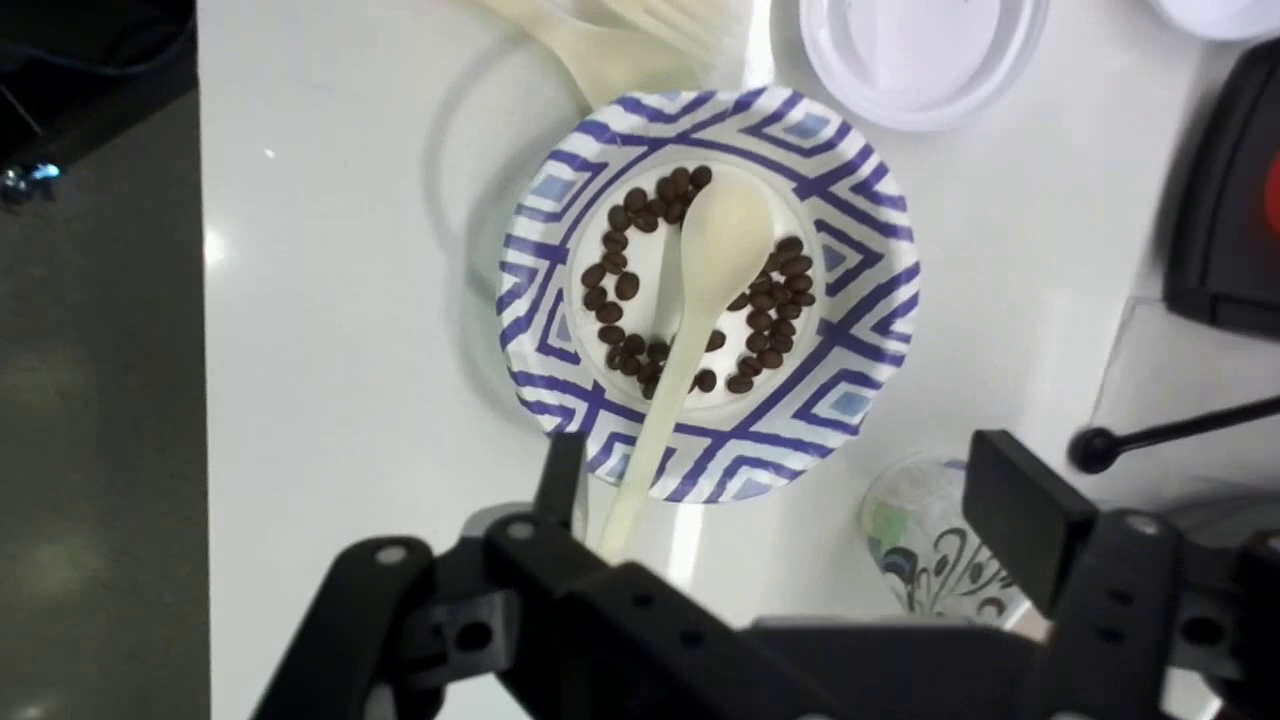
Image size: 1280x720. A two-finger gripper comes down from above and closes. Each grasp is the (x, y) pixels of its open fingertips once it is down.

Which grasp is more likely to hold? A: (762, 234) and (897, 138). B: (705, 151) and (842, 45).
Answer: A

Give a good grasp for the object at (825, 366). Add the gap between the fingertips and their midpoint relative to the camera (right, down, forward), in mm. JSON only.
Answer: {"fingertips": [[484, 180], [659, 269]], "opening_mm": 71, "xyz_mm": [-26, -51, 270]}

